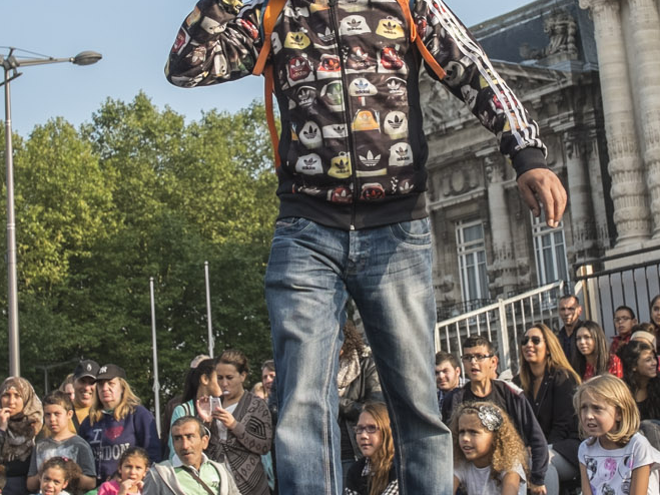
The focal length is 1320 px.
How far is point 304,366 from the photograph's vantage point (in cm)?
403

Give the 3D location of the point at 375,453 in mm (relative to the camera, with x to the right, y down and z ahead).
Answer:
(300, 1360, 8746)

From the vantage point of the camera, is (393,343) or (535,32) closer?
(393,343)

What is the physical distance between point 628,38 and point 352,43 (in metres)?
25.7

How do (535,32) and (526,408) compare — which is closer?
(526,408)

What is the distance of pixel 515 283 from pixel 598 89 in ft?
17.1

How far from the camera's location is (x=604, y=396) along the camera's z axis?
26.0 feet

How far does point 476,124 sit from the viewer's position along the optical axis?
34.3 meters

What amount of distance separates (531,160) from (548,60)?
30.6 m

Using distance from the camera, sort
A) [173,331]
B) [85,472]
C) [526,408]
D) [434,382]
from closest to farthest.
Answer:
[434,382] < [526,408] < [85,472] < [173,331]

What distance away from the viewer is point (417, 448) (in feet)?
14.0

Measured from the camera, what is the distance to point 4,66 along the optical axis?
21.3 meters

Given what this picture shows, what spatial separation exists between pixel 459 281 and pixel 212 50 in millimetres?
31409

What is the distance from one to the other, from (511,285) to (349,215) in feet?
96.9

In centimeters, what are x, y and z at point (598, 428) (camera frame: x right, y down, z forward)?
(162, 109, 793)

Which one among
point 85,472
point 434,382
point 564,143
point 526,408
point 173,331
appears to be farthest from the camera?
point 173,331

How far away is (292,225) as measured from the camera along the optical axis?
163 inches

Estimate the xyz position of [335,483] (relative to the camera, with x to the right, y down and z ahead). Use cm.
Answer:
(2, 73, 410)

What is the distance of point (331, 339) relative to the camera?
413cm

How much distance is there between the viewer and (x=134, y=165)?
5090 cm

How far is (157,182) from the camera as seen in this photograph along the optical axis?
50.2 metres

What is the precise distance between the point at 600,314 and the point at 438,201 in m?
17.9

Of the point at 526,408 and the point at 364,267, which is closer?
the point at 364,267
